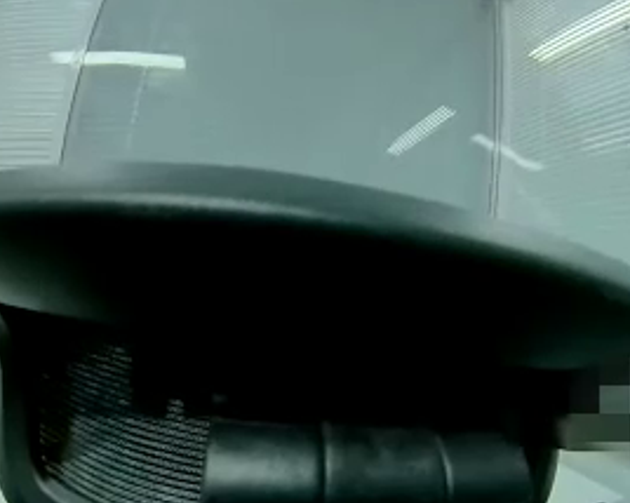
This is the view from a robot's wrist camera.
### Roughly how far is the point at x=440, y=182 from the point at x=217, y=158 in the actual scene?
654 millimeters.

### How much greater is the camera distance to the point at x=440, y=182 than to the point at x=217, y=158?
173 millimeters.

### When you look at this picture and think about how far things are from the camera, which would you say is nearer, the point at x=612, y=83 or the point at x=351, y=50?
The point at x=612, y=83.

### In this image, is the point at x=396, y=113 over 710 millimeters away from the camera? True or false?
True.

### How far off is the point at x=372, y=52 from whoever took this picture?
1087 millimeters.

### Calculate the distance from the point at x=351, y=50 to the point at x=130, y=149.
675 millimeters.

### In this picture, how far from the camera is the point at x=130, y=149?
880 millimeters.

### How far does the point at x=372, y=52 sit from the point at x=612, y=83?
669 millimeters.

